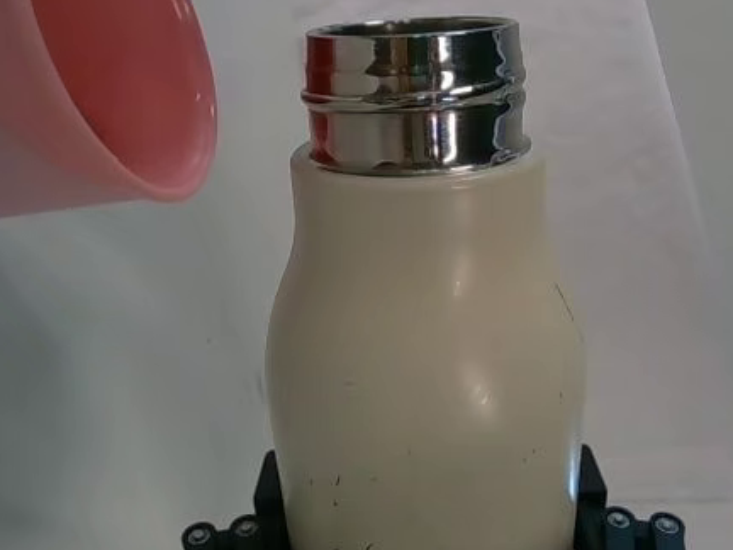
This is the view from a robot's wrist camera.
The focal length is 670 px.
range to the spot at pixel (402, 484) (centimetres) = 12.9
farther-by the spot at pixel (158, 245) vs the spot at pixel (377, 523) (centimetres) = 15.7
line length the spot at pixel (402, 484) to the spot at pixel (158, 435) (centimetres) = 16.2
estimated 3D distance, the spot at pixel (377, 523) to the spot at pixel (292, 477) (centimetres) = 2.1
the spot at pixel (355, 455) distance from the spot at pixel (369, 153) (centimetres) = 5.8
